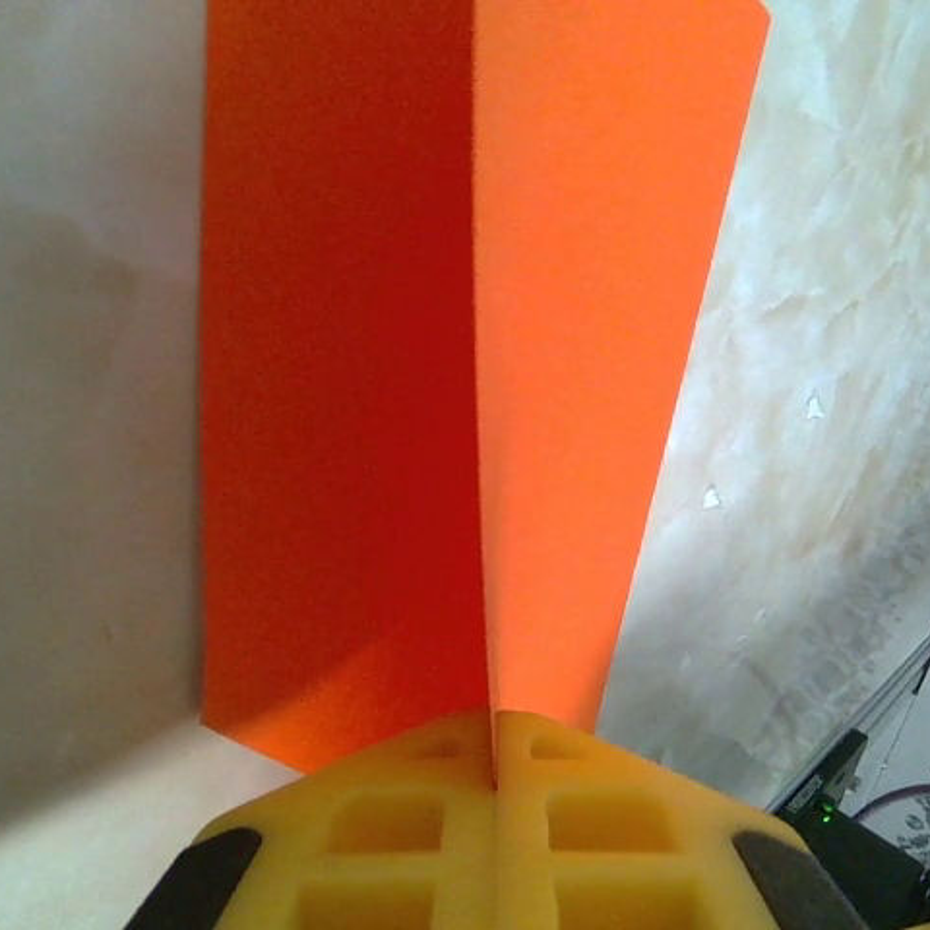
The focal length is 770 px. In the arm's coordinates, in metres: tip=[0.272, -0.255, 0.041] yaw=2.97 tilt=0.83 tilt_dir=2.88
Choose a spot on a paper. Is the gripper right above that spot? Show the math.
Paper: at (560, 349)
Where the gripper would land: (357, 646)
Offset right in the picture: about 0.035 m
Offset up in the picture: about 0.037 m
Picture right, in the arm's axes = (cos(yaw), sin(yaw)) = (cos(2.97), sin(2.97)) = (-0.985, 0.171)
Picture up, in the arm's axes = (-sin(yaw), cos(yaw)) = (-0.171, -0.985)
Move = offset right * picture right + offset up * picture up = 0.035 * (-0.985, 0.171) + 0.037 * (-0.171, -0.985) = (-0.041, -0.030) m
New position = tip + move = (0.272, -0.255) + (-0.041, -0.030) = (0.231, -0.285) m
Length of the move = sqrt((-0.041)^2 + (-0.030)^2) = 0.051 m
Lined up (within 0.02 m)? 0.051 >= 0.02, so no
